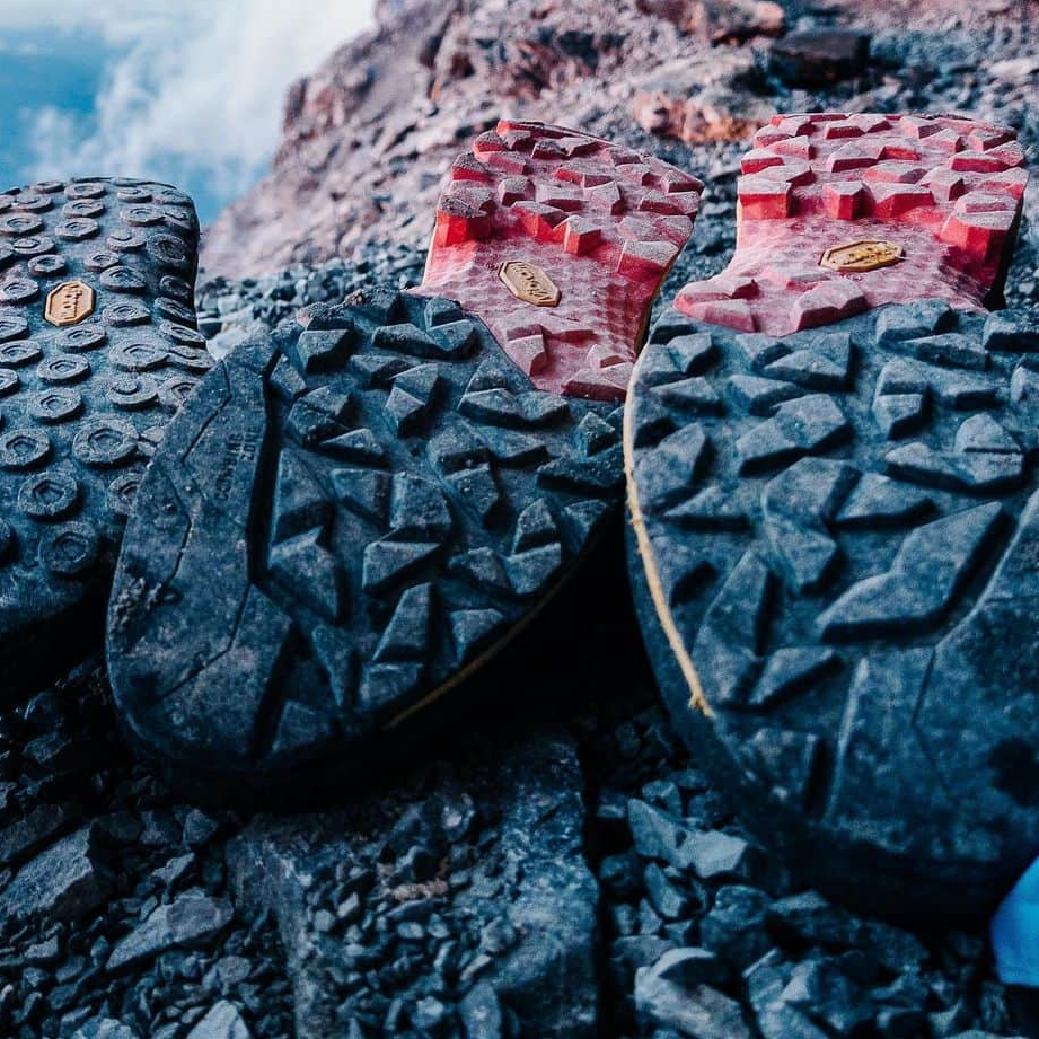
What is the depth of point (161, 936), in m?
0.254
